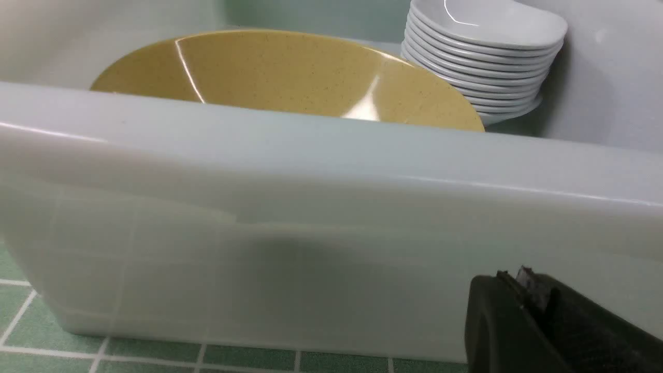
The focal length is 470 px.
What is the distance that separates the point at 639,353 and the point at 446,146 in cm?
7.1

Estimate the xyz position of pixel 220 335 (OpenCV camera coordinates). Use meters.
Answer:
(-0.053, 0.067, 0.219)

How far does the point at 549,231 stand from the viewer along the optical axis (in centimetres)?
13.1

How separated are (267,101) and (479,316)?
0.281 m

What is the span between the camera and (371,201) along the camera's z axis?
130 millimetres

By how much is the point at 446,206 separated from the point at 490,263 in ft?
0.117

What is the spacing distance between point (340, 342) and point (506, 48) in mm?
272

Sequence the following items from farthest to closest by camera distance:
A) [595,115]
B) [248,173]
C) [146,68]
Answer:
[595,115], [146,68], [248,173]

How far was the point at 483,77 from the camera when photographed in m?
0.384

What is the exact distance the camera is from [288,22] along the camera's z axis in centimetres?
58.9

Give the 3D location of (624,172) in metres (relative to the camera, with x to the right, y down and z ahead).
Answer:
(0.083, -0.006, 0.135)

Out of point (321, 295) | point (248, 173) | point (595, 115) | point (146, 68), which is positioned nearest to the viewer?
point (248, 173)

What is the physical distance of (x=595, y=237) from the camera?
131 millimetres

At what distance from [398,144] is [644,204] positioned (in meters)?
0.068

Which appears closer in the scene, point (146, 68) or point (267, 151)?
point (267, 151)

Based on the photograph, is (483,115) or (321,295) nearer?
(321,295)

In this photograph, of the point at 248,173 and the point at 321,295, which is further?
the point at 321,295

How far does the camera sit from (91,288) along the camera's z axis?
7.41 inches

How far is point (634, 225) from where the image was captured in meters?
0.127

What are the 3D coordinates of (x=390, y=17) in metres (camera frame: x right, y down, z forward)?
(0.071, -0.217, 0.582)

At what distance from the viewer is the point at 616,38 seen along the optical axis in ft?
1.172

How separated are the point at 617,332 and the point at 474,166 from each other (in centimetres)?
5.6

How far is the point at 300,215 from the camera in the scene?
5.45 inches
